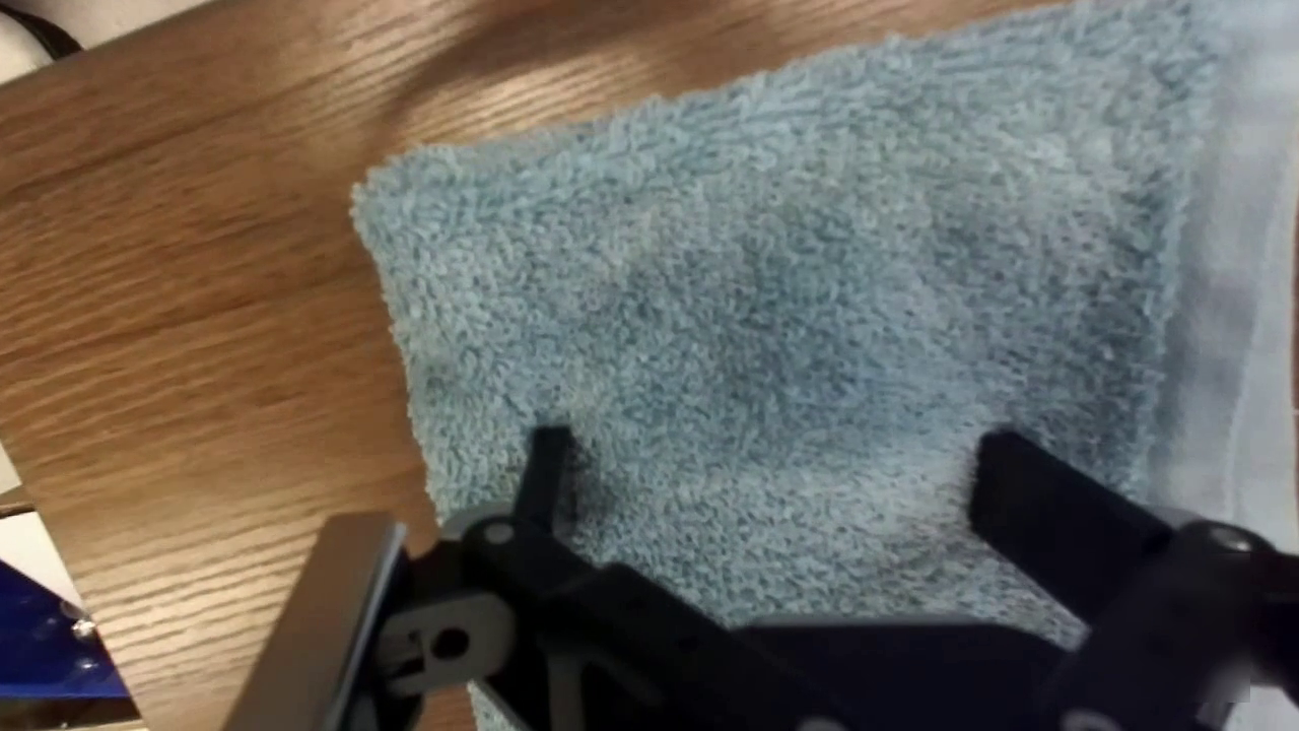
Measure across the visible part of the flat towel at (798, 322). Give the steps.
Actual size ≈ 17.5 cm
Edge pixels: (394, 322), (1257, 322)
Size in pixels = 1257 - 394 = 863 px
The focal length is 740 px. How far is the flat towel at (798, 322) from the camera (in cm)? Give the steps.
Depth = focal length × actual size / size in pixels = 740 × 17.5 / 863 = 15.0 cm
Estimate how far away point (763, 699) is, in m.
0.072
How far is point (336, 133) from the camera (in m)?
0.155
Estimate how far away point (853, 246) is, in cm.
14.7
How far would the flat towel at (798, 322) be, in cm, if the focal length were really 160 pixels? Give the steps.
Depth = focal length × actual size / size in pixels = 160 × 17.5 / 863 = 3.2 cm
